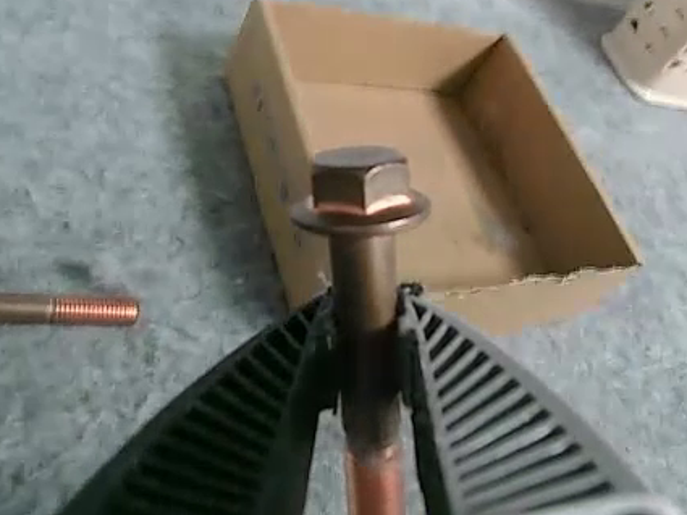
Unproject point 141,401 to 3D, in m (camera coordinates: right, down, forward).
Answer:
(-0.067, 0.048, 0.254)

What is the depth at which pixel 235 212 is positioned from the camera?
0.32 m

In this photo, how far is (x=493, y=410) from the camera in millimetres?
97

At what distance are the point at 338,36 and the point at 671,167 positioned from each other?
0.855ft

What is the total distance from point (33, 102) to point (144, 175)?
0.176ft

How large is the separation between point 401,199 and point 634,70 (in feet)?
1.55

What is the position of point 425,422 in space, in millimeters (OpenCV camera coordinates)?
(11, 22, 101)

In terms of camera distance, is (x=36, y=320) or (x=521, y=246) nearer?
(x=36, y=320)

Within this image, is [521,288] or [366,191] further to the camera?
[521,288]

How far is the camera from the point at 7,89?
305mm

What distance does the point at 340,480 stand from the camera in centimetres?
26.6

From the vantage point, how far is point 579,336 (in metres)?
0.35

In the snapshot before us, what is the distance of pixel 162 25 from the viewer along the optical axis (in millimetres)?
362

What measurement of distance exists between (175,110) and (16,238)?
96 millimetres

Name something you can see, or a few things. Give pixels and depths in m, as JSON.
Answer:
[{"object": "copper flange bolt", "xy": [362, 197], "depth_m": 0.109}]

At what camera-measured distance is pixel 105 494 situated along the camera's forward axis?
0.09 metres

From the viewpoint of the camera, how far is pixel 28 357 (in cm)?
24.8
